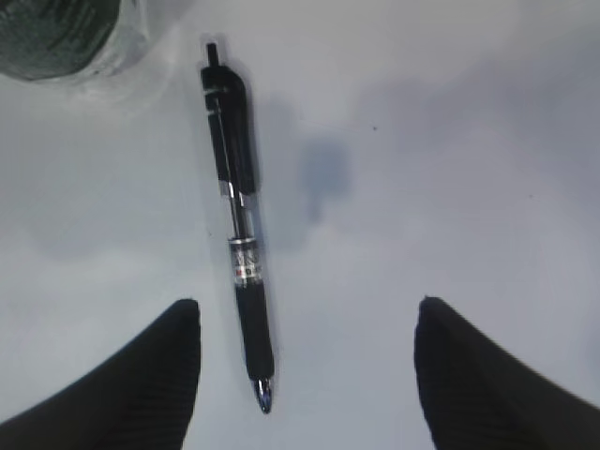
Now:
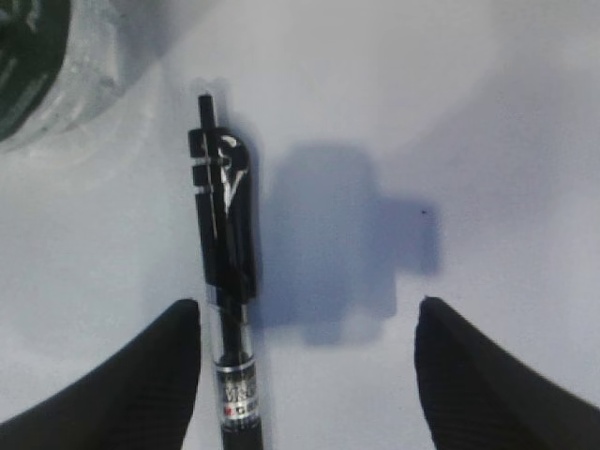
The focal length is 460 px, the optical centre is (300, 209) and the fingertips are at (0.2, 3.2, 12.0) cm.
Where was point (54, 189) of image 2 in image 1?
[105, 118]
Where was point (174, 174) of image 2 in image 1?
[191, 104]
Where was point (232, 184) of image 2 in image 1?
[234, 106]
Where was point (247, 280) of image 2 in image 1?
[248, 179]
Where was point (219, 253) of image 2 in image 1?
[228, 157]
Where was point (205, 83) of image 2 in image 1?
[211, 36]
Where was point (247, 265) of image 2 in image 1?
[247, 169]
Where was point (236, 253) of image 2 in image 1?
[239, 159]
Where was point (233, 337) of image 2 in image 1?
[240, 217]
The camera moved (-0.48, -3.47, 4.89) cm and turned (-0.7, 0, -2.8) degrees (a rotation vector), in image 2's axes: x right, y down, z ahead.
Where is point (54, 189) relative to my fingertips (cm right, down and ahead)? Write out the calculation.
In image 1: (105, 118)
Lens distortion: small
With the camera's turn undone = (105, 118) rotated by (0.7, 0, 2.8) degrees = (109, 103)
Disparity in y = 103 - 189 = -86 px
Pixels from centre = 103 - 209 = -106 px
Depth = (focal length * move down - pixels from centre * move ahead) / disparity = (460 * (-3.47) - (-106) * 4.89) / (-86) = (-1596.2 - (-518.34)) / (-86) = -1077.86 / (-86) = 12.5 cm
Right of the camera = (x - centre x) * depth / focal length = (54 - 300) * 12.5 / 460 = -6.7 cm
Down from the camera = (y - centre y) * depth / focal length = (189 - 209) * 12.5 / 460 = -0.5 cm
Offset = (right, down, depth) - fingertips = (-6.7, -0.5, 12.5) - (0.2, 3.2, 12.0) = (-6.9, -3.7, 0.5) cm
Between the fingers? no
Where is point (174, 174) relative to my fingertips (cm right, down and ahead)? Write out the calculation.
In image 1: (191, 104)
Lens distortion: small
With the camera's turn undone = (191, 104) rotated by (0.7, 0, 2.8) degrees = (196, 93)
Disparity in y = 93 - 174 = -81 px
Pixels from centre = 93 - 209 = -116 px
Depth = (focal length * move down - pixels from centre * move ahead) / disparity = (460 * (-3.47) - (-116) * 4.89) / (-81) = (-1596.2 - (-567.24)) / (-81) = -1028.96 / (-81) = 12.7 cm
Right of the camera = (x - centre x) * depth / focal length = (174 - 300) * 12.7 / 460 = -3.5 cm
Down from the camera = (y - centre y) * depth / focal length = (174 - 209) * 12.7 / 460 = -1.0 cm
Offset = (right, down, depth) - fingertips = (-3.5, -1.0, 12.7) - (0.2, 3.2, 12.0) = (-3.7, -4.2, 0.7) cm
Between the fingers? no
